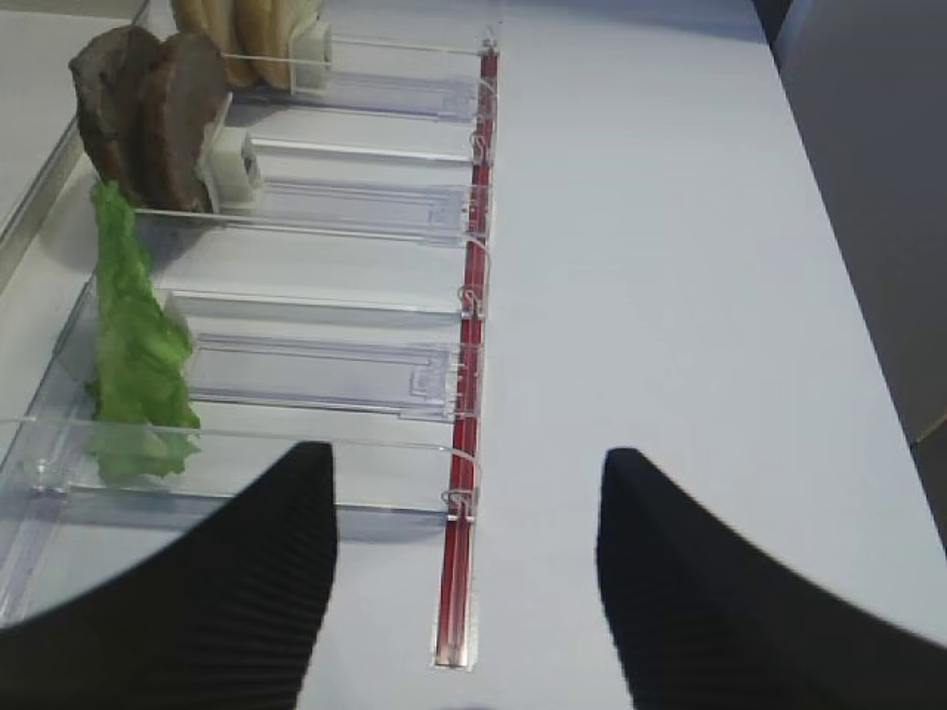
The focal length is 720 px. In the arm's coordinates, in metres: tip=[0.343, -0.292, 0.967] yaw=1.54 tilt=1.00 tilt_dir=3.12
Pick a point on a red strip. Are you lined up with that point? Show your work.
Red strip: at (471, 372)
Going straight down, the gripper lands at: (480, 678)
Offset right in the image ~ -0.004 m
Offset up in the image ~ 0.133 m
Image right, in the arm's axes = (cos(yaw), sin(yaw)) = (cos(1.54), sin(1.54)) = (0.031, 1.000)
Image up, in the arm's axes = (-sin(yaw), cos(yaw)) = (-1.000, 0.031)
Move = offset right * image right + offset up * image up = -0.004 * (0.031, 1.000) + 0.133 * (-1.000, 0.031) = (-0.133, 0.000) m
Goal = tip + move = (0.343, -0.292) + (-0.133, 0.000) = (0.210, -0.292) m
Distance to move = sqrt((-0.133)**2 + 0.000**2) = 0.133 m
Lined up (within 0.02 m)? 0.133 >= 0.02, so no
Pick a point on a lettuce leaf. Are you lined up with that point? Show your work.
Lettuce leaf: at (138, 348)
Going straight down, the gripper lands at: (480, 678)
Offset right in the image ~ -0.119 m
Offset up in the image ~ 0.092 m
Image right, in the arm's axes = (cos(yaw), sin(yaw)) = (cos(1.54), sin(1.54)) = (0.031, 1.000)
Image up, in the arm's axes = (-sin(yaw), cos(yaw)) = (-1.000, 0.031)
Move = offset right * image right + offset up * image up = -0.119 * (0.031, 1.000) + 0.092 * (-1.000, 0.031) = (-0.096, -0.116) m
Goal = tip + move = (0.343, -0.292) + (-0.096, -0.116) = (0.247, -0.408) m
Distance to move = sqrt((-0.096)**2 + (-0.116)**2) = 0.151 m
Lined up (within 0.02 m)? 0.151 >= 0.02, so no
